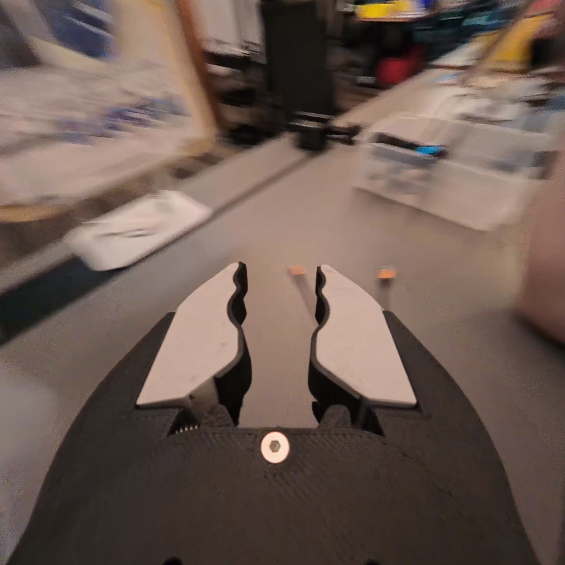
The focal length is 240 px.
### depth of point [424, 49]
3.644 meters or so.

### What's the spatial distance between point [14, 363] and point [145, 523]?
I'd say 0.427 meters.

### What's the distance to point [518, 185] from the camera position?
It's 0.365 meters away.

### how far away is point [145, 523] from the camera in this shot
That's 0.041 meters.

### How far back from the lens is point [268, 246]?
About 0.434 meters.

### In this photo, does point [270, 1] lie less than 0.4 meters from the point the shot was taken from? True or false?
False

